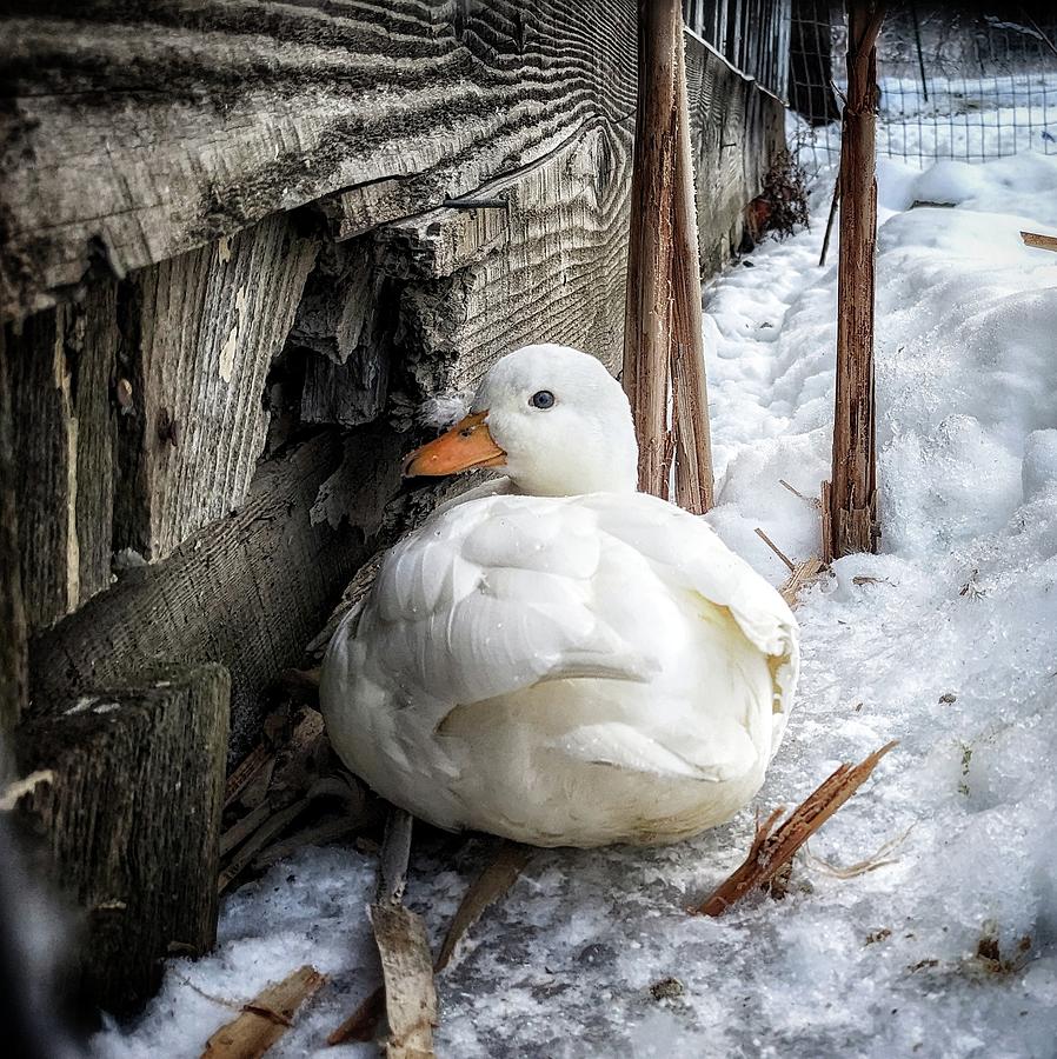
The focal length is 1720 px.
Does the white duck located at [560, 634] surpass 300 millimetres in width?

No

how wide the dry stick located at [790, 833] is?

Approximately 21 millimetres

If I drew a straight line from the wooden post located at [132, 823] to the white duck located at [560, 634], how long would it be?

Approximately 204 millimetres

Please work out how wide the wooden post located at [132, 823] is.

Approximately 89 millimetres

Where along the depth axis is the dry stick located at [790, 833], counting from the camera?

Approximately 844 millimetres

